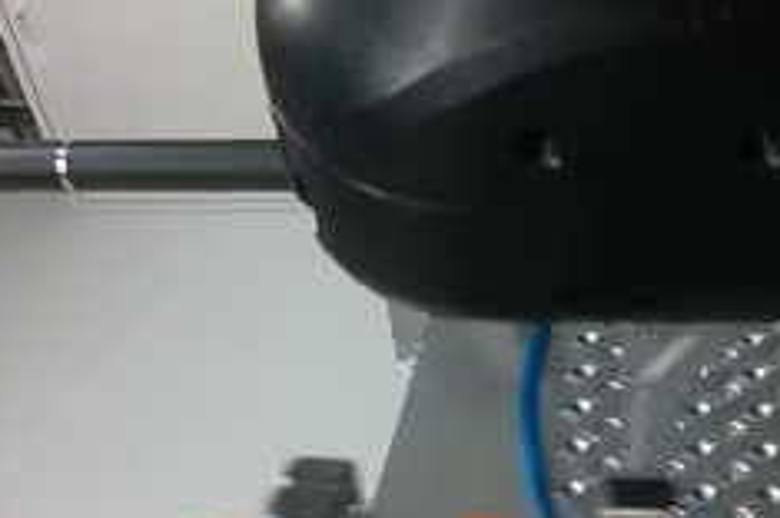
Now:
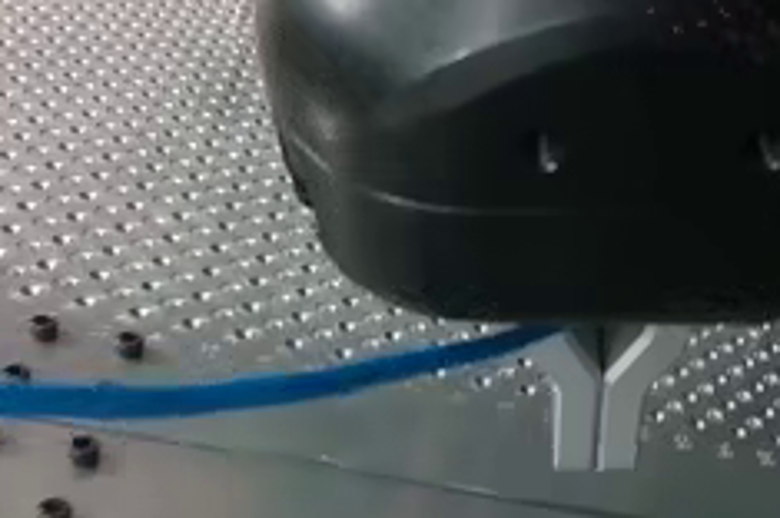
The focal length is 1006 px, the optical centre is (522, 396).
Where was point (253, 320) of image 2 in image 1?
out of view
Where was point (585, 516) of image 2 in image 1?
out of view
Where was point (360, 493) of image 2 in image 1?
out of view
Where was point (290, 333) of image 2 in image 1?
out of view
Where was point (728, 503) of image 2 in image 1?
out of view
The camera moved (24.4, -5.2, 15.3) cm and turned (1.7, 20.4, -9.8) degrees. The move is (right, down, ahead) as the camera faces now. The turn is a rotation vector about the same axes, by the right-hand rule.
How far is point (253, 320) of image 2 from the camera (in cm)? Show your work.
Same point in image 1: out of view, so can't triangulate
Estimated depth ≈ 41.4 cm
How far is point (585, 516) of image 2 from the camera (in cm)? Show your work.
Same point in image 1: out of view, so can't triangulate
Estimated depth ≈ 37.8 cm
